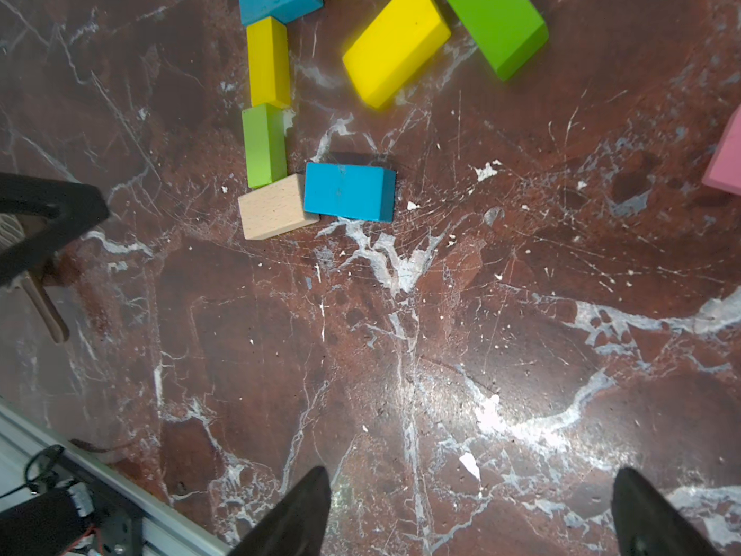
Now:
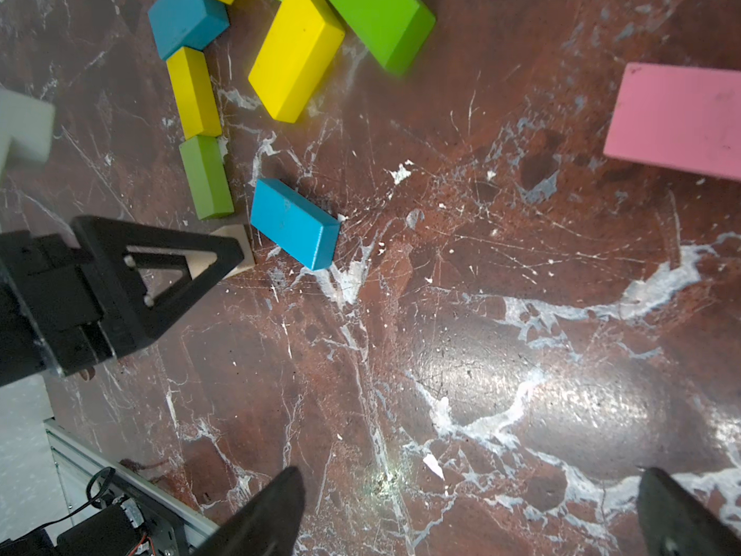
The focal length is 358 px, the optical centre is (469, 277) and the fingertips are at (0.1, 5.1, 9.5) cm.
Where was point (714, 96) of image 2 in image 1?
out of view
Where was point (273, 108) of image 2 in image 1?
[365, 90]
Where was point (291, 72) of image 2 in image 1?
[393, 59]
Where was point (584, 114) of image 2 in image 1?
[683, 143]
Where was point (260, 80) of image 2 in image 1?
[356, 61]
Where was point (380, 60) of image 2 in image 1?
[492, 63]
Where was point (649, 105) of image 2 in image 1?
out of view
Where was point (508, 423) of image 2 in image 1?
[561, 425]
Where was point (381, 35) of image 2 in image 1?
[497, 41]
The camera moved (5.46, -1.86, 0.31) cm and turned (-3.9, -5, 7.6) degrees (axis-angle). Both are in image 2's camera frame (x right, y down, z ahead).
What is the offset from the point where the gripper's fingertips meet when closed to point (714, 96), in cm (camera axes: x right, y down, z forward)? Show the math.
In image 1: out of view, so can't triangulate
Estimated depth ≈ 11.4 cm
Right of the camera ≈ 7.8 cm
Down from the camera ≈ -5.4 cm
From the fingertips = (right, down, depth) - fingertips = (7.8, -5.4, 11.4) - (0.1, 5.1, 9.5) = (7.7, -10.5, 1.9) cm
If I closed now, would that point be between the fingertips? no
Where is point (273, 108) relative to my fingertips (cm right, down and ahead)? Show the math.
In image 1: (365, 90)
Lens distortion: small
With the camera's turn undone = (365, 90) rotated by (3.9, 5, -7.6) degrees = (369, 77)
Shift in x = 369 - 273 = 96 px
Pixels from centre = 369 - 469 = -100 px
Depth = (focal length · move right - pixels from centre · move ahead) / shift = (358 · 5.46 - (-100) · 0.31) / 96 = (1954.68 - (-31)) / 96 = 1985.68 / 96 = 20.7 cm
Right of the camera ≈ -11.5 cm
Down from the camera ≈ -9.1 cm
From the fingertips = (right, down, depth) - fingertips = (-11.5, -9.1, 20.7) - (0.1, 5.1, 9.5) = (-11.6, -14.2, 11.2) cm
If I closed now, would that point be between the fingertips? no
